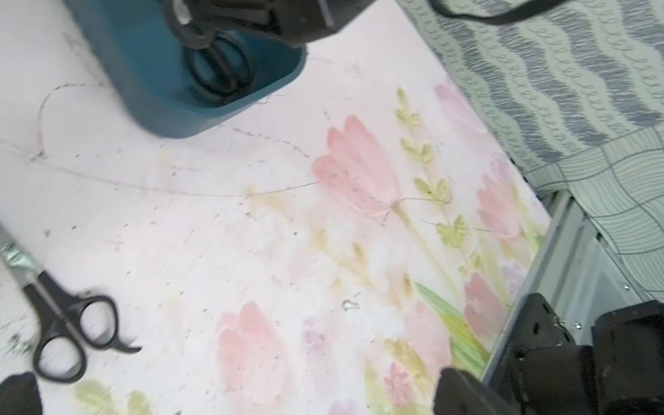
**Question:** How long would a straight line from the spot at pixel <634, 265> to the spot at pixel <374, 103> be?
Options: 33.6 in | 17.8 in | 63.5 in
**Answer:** 17.8 in

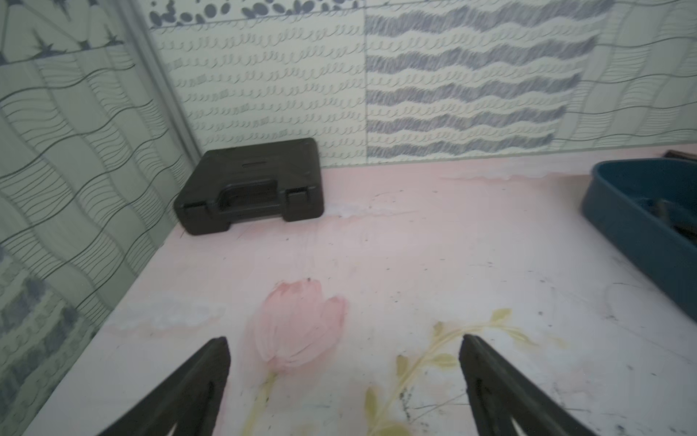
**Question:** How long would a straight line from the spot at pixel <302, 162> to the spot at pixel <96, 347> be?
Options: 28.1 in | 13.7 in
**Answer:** 13.7 in

